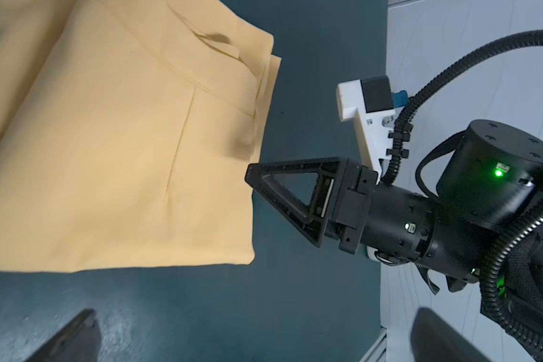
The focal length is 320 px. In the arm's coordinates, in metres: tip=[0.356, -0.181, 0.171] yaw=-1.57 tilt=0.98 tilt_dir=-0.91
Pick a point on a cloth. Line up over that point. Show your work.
Cloth: pixel (124, 77)
Where the gripper would land: (55, 252)
Gap right in the picture: about 0.030 m
Gap up in the picture: about 0.104 m
Picture right, in the arm's axes = (cos(yaw), sin(yaw)) = (cos(-1.57), sin(-1.57)) = (0.001, -1.000)
Picture up, in the arm's axes = (-sin(yaw), cos(yaw)) = (1.000, 0.001)
Move = gap right * picture right + gap up * picture up = 0.030 * (0.001, -1.000) + 0.104 * (1.000, 0.001) = (0.104, -0.030) m
Target = tip + move = (0.356, -0.181) + (0.104, -0.030) = (0.460, -0.211) m
Length of the move = sqrt(0.104^2 + (-0.030)^2) = 0.108 m
Lined up to begin with (within 0.02 m)? 0.108 >= 0.02, so no
